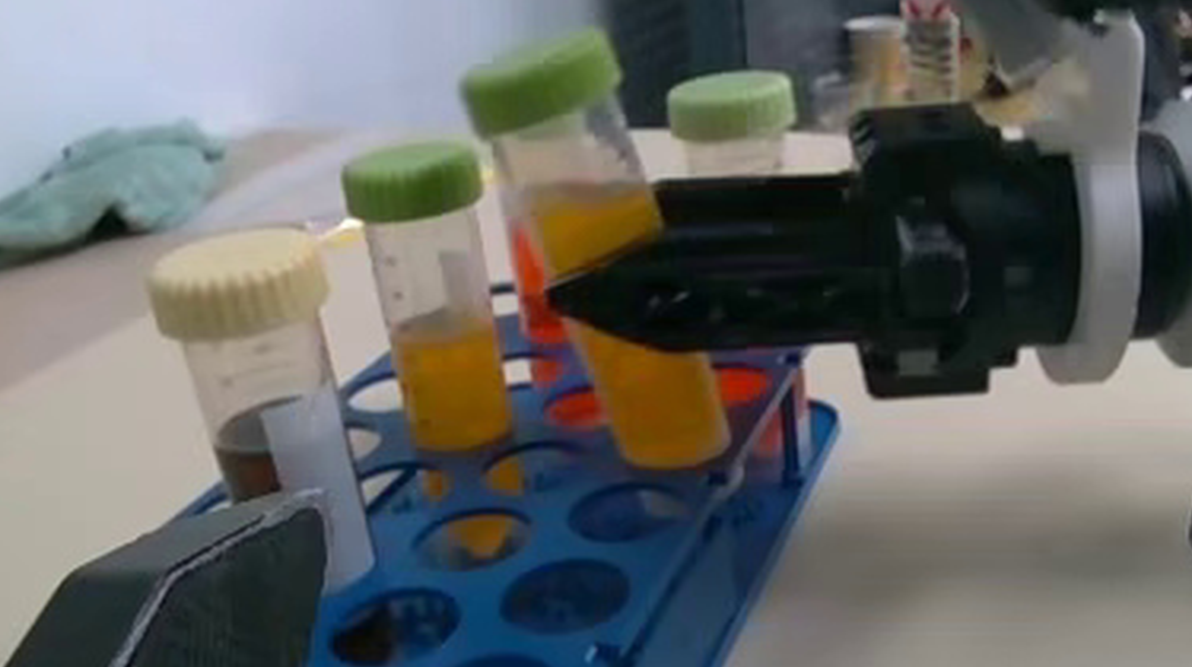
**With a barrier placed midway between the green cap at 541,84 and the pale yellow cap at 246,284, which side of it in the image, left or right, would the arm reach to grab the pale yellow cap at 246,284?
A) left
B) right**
A

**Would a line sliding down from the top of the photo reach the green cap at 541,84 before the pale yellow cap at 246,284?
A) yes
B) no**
A

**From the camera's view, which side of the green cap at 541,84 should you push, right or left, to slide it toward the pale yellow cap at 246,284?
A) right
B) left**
A

